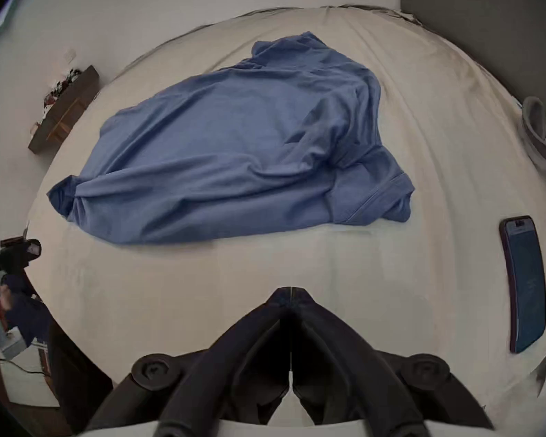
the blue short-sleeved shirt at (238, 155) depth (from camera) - 20.6 centimeters.
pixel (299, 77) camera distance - 26.9 centimeters.
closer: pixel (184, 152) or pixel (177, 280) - Pixel (177, 280).
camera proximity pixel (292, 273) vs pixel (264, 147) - Pixel (292, 273).
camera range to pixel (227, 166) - 20.1 centimeters.
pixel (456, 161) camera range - 15.8 centimeters.
